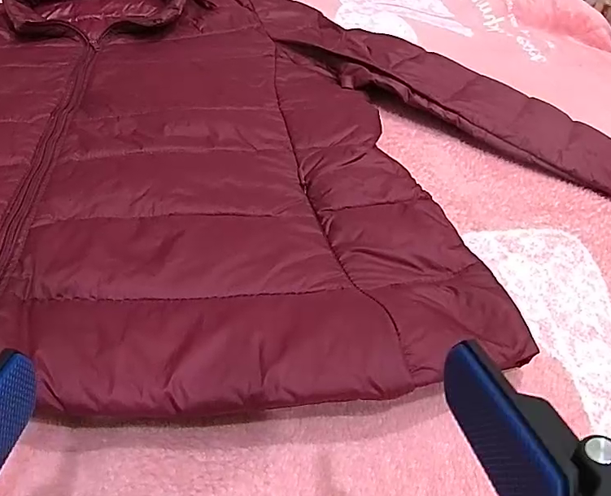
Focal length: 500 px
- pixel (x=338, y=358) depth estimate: 20.7 cm
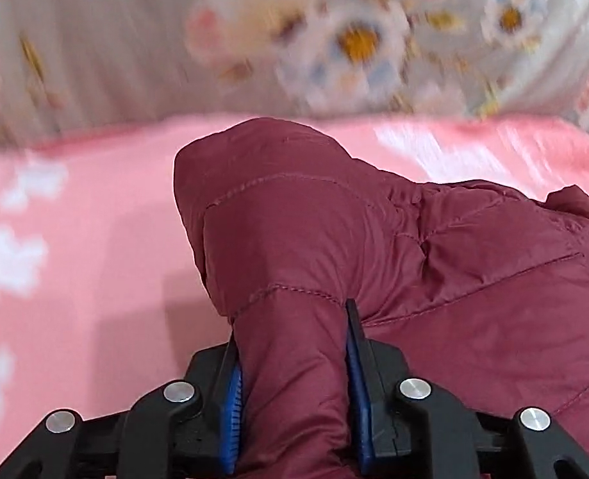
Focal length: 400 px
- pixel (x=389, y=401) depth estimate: 7.7 cm
